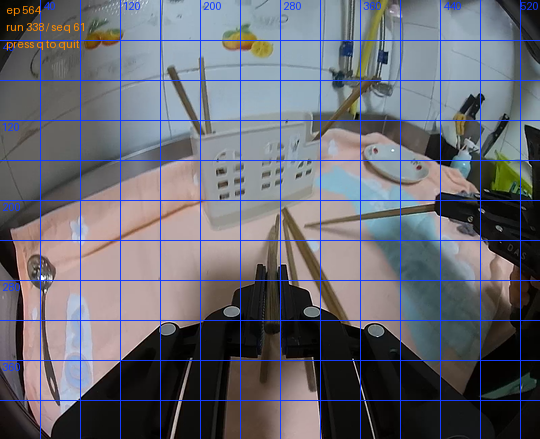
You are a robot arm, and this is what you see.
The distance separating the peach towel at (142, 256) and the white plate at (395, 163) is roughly 60.4 cm.
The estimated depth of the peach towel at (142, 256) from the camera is 25.2 cm.
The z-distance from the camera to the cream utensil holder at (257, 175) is 27.7 cm.
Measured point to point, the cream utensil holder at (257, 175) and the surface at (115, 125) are 24.2 cm apart.
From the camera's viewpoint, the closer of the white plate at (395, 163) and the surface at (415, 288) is the surface at (415, 288).
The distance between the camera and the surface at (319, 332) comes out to 6.4 cm.
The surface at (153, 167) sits 28.1 cm from the camera.
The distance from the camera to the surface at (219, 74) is 27.8 cm.
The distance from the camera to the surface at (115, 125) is 22.9 cm.
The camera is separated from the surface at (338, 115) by 26.8 cm.
